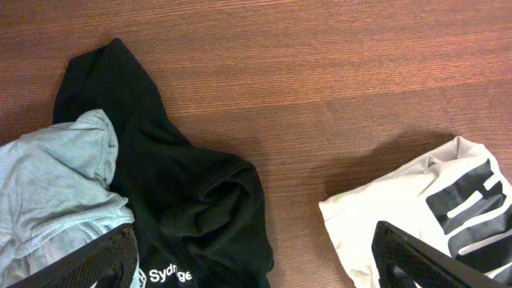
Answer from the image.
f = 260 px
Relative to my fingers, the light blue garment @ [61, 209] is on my left.
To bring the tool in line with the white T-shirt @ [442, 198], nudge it right.
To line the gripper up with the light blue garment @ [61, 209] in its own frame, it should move 17.9 centimeters left and 8.6 centimeters down.
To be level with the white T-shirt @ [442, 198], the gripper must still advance 13.8 centimeters.
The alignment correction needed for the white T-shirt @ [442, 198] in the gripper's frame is 18.7 centimeters right and 9.1 centimeters down.
